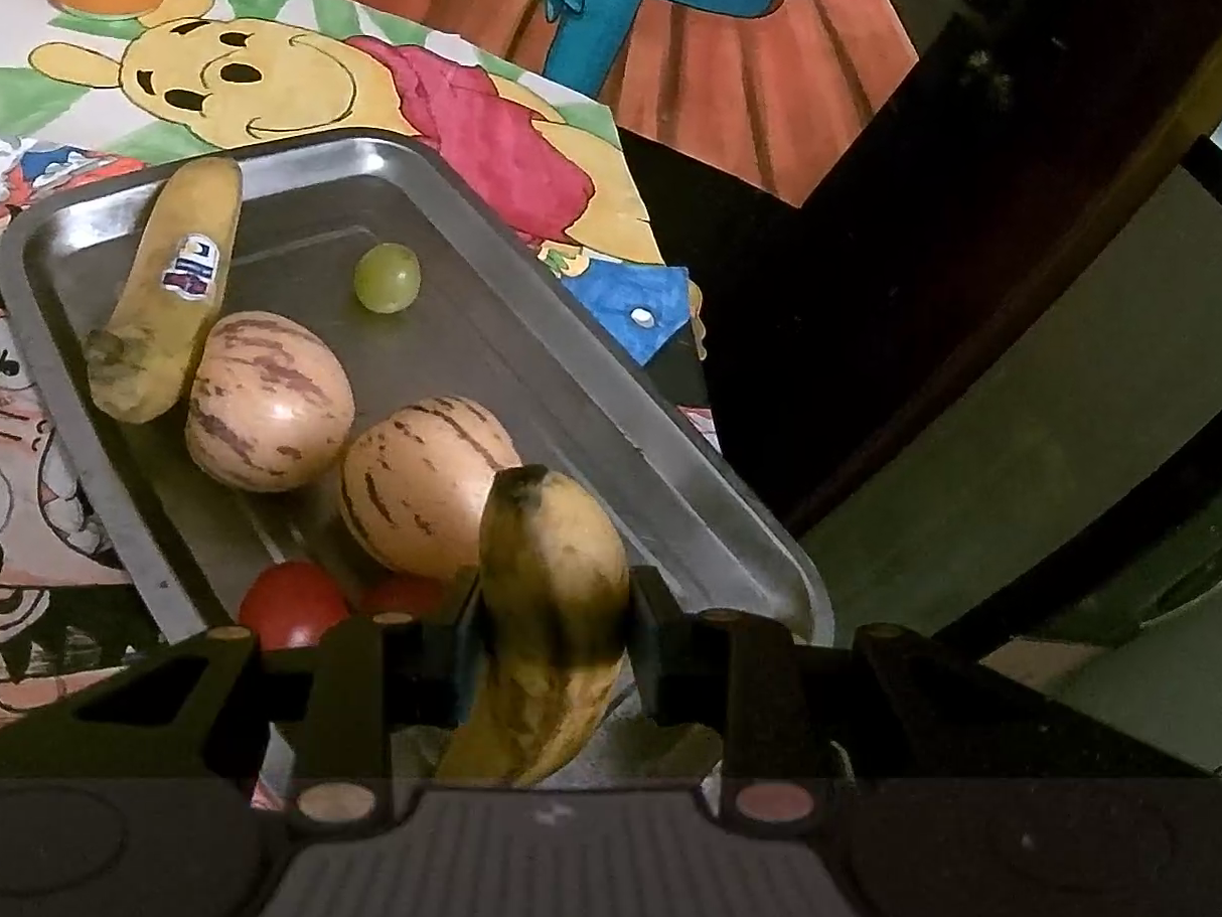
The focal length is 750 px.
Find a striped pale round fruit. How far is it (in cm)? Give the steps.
Pixel: (417, 477)
Edges: (386, 565), (458, 398)
Size in pixels = sqrt((458 - 386)^2 + (565 - 398)^2) = 182 px
Physical size ≈ 4.7 cm
Depth = focal length * physical size / size in pixels = 750 * 4.7 / 182 = 19.4 cm
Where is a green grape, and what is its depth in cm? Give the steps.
Pixel: (389, 272)
Edges: (387, 244), (387, 313)
Size in pixels = 313 - 244 = 69 px
Physical size ≈ 2.5 cm
Depth = focal length * physical size / size in pixels = 750 * 2.5 / 69 = 27.2 cm
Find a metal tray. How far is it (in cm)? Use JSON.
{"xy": [489, 331], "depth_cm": 28.8}
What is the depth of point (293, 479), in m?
0.19
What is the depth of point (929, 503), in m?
0.73
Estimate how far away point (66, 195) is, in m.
0.22
